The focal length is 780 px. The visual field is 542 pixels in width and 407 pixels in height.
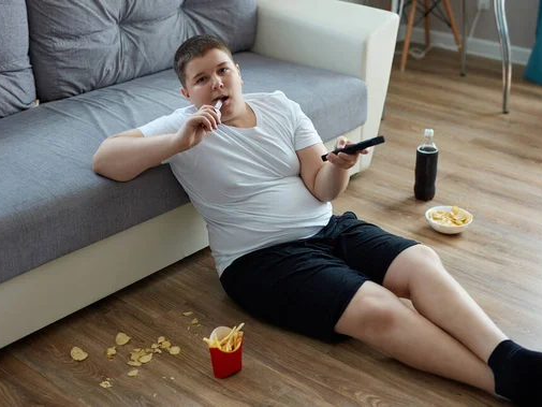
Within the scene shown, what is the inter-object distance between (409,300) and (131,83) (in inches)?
46.4

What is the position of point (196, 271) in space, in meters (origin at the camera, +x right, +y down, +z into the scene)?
(-0.22, 0.20, 2.29)

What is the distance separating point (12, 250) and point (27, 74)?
789 mm

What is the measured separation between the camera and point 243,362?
1895 mm

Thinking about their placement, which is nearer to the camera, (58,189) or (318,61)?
(58,189)

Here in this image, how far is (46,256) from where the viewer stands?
1.89 meters

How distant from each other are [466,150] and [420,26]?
162 centimetres

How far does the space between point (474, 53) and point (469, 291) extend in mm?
2402

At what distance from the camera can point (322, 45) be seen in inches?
108

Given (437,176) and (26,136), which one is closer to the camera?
(26,136)

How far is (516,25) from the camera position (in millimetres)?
4069

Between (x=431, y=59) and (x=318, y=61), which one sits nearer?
(x=318, y=61)

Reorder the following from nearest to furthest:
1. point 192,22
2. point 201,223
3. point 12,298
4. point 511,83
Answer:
point 12,298 < point 201,223 < point 192,22 < point 511,83

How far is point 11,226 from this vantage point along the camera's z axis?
1795 millimetres

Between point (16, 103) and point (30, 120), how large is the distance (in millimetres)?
129

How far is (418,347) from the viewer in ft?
5.81

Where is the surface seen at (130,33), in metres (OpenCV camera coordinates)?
(-0.47, -0.57, 2.61)

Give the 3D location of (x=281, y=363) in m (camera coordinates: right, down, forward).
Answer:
(0.03, 0.39, 1.89)

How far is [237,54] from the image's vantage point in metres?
2.92

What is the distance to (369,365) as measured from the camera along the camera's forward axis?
6.13ft

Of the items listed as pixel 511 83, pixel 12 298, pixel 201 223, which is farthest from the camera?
pixel 511 83

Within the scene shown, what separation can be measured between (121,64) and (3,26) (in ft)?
1.43

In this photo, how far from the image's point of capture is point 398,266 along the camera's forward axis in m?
1.93
